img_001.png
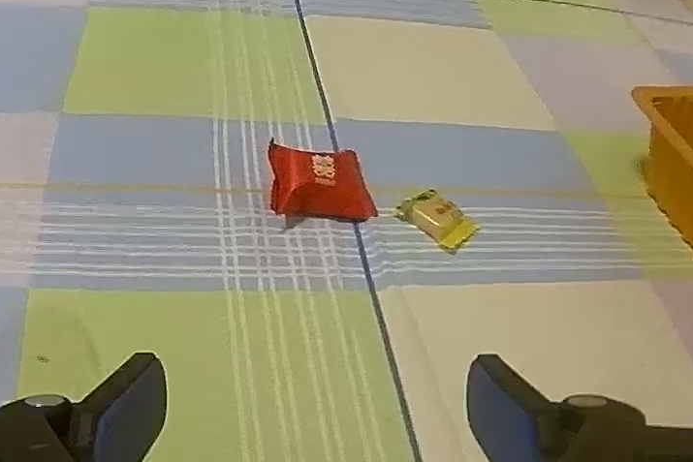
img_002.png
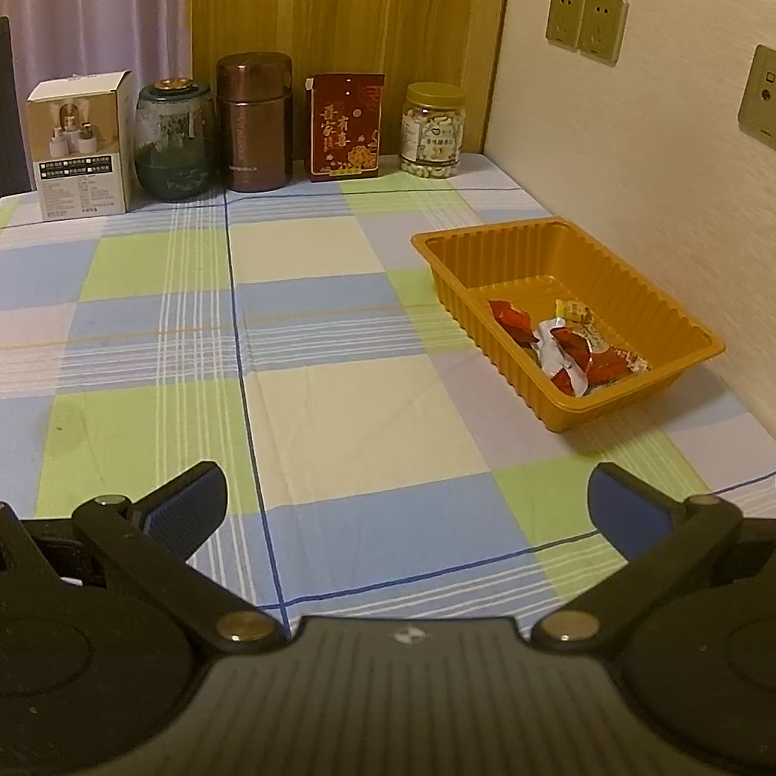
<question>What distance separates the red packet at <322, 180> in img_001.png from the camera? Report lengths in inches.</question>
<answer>15.8 inches</answer>
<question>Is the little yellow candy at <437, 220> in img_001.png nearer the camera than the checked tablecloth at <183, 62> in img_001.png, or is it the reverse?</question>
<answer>the little yellow candy</answer>
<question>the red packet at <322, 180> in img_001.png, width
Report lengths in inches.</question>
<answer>1.5 inches</answer>
